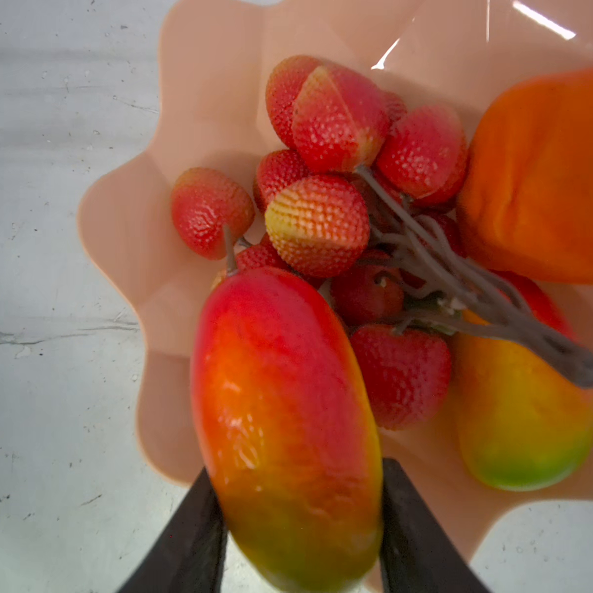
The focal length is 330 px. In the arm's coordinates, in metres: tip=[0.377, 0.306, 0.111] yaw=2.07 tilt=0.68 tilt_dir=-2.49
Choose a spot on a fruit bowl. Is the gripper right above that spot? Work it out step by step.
Fruit bowl: pixel (444, 50)
Where the gripper would land: (294, 476)
Error right in the image ≈ 0.071 m
Error up in the image ≈ 0.172 m
Image right, in the arm's axes = (cos(yaw), sin(yaw)) = (cos(2.07), sin(2.07)) = (-0.479, 0.878)
Image up, in the arm's axes = (-sin(yaw), cos(yaw)) = (-0.878, -0.479)
Move = error right * image right + error up * image up = 0.071 * (-0.479, 0.878) + 0.172 * (-0.878, -0.479) = (-0.185, -0.020) m
Target = tip + move = (0.377, 0.306) + (-0.185, -0.020) = (0.192, 0.286) m
Length of the move = sqrt((-0.185)^2 + (-0.020)^2) = 0.186 m
Lined up (within 0.02 m)? 0.186 >= 0.02, so no
